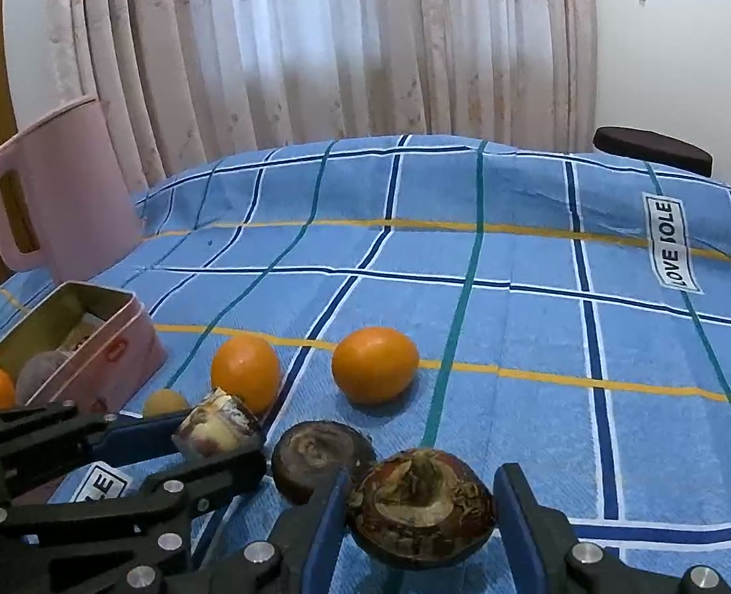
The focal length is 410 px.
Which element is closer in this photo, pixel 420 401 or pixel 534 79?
pixel 420 401

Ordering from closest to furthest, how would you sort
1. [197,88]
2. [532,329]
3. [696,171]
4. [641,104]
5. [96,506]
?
[96,506], [532,329], [197,88], [696,171], [641,104]

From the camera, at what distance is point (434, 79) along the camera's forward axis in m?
1.32

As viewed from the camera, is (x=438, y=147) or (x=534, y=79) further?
(x=534, y=79)

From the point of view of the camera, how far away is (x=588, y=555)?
0.197 ft

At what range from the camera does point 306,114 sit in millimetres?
1204

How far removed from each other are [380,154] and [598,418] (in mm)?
304

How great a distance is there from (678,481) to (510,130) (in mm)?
1903

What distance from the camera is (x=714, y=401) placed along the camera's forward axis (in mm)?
142

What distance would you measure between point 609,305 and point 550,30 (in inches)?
79.23

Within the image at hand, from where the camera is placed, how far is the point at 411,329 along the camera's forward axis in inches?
8.92

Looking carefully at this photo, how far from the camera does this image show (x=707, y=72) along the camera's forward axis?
136.8cm

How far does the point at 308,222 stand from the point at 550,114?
1.88 meters

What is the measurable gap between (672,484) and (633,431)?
3.1 centimetres

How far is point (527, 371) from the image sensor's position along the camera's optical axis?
0.604ft

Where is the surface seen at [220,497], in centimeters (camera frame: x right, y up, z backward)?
(-5.2, -6.5, -12.1)

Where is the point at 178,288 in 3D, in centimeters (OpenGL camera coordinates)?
(-15.9, 1.2, -32.4)

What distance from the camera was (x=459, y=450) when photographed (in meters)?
0.15

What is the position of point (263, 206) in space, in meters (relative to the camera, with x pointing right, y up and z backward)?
(-0.107, 0.096, -0.412)

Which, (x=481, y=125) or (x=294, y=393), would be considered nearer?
(x=294, y=393)

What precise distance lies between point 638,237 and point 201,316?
33.1 centimetres

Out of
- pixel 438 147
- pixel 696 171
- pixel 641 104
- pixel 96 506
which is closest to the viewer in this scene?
pixel 96 506

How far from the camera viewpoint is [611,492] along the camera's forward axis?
0.12 metres
